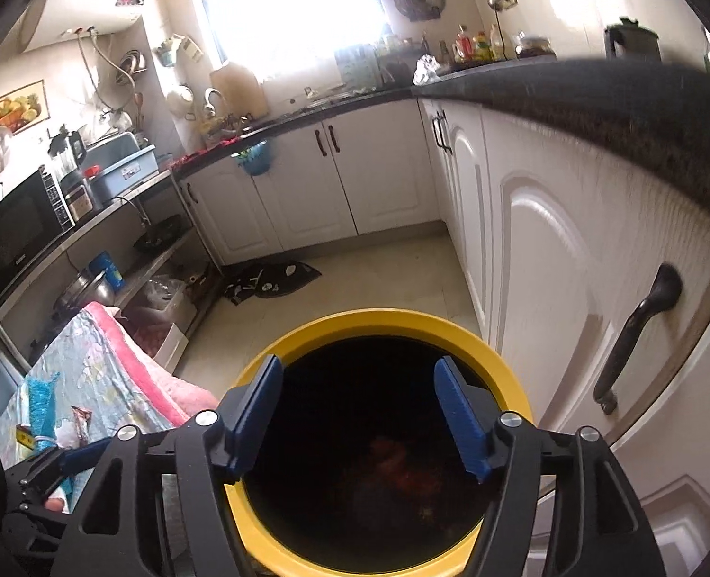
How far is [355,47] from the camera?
1.252 m

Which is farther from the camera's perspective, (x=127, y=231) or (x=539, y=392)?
(x=127, y=231)

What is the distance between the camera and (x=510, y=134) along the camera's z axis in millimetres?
261

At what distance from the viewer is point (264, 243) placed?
4.923ft

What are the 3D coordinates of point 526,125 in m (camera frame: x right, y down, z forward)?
(0.164, -0.156, 0.210)

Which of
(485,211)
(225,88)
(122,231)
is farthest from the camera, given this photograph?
(225,88)

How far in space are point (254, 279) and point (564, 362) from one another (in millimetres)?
1498

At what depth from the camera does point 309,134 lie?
1.119m

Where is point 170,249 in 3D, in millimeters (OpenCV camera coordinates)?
(-915, -193, 1222)

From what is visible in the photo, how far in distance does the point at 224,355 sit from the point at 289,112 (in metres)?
1.433

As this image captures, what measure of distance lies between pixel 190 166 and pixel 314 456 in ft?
4.849

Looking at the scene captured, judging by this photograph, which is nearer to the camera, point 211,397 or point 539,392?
point 211,397

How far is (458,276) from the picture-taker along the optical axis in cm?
110.6

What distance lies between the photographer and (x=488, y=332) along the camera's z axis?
648 millimetres

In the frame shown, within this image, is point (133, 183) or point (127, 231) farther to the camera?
point (127, 231)

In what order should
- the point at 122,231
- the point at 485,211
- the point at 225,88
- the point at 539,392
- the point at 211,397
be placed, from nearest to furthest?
the point at 211,397 → the point at 539,392 → the point at 485,211 → the point at 122,231 → the point at 225,88

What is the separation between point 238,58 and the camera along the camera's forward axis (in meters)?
1.333

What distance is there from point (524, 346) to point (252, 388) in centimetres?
39.2

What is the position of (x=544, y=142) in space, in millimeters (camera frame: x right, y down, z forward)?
(164, -127, 189)

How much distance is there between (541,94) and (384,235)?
129.0 centimetres

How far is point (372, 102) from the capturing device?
3.320 ft

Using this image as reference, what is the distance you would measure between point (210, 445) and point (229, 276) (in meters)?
1.700

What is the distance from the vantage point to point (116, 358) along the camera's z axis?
0.308 meters
